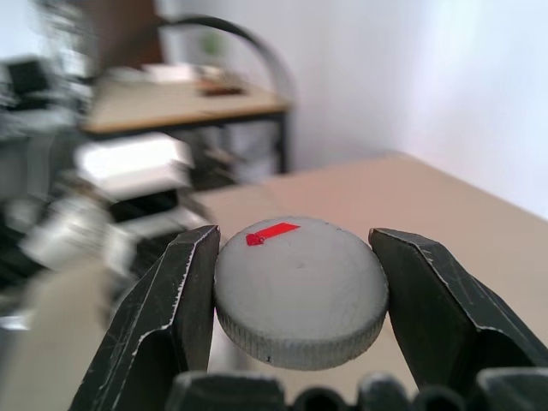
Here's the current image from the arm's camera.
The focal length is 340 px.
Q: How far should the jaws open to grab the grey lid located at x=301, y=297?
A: 4.3 centimeters
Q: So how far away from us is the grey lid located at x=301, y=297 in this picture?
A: 8.2 centimeters
